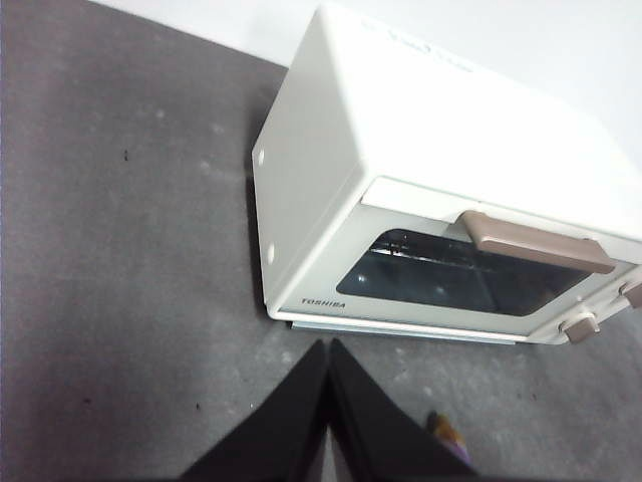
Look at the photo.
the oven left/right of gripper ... right
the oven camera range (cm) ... 28
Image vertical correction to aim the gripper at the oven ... up
